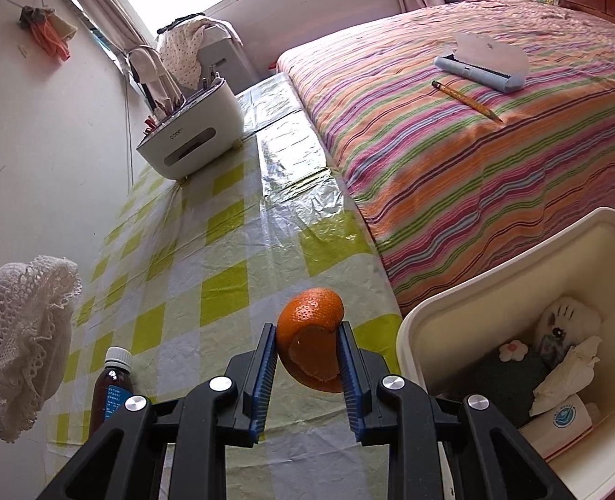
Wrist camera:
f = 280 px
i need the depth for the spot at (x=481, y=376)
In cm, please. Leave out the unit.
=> 22.5
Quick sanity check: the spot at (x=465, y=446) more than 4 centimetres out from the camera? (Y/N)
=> Y
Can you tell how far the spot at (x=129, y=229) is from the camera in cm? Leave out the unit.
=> 51.8
